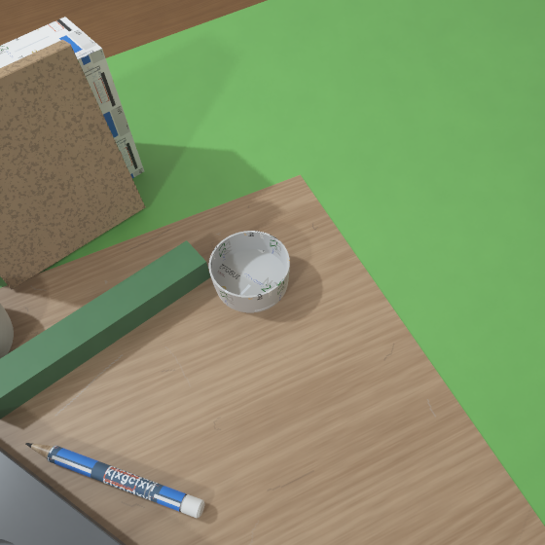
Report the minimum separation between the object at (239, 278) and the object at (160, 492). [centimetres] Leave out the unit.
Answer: 10.3
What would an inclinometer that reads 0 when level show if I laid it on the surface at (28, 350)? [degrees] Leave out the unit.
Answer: 0
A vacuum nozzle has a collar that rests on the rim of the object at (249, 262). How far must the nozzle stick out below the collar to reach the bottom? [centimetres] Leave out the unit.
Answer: 1.6
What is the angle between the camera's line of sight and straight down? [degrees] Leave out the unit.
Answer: 34
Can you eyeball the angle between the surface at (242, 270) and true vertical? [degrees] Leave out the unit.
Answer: 90
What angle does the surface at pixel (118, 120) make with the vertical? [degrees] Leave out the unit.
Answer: 0
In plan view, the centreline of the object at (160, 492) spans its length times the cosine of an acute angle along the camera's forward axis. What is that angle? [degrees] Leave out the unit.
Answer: 67
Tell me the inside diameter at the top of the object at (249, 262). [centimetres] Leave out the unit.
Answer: 4.5
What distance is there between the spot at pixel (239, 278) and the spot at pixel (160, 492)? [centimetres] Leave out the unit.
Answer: 12.8
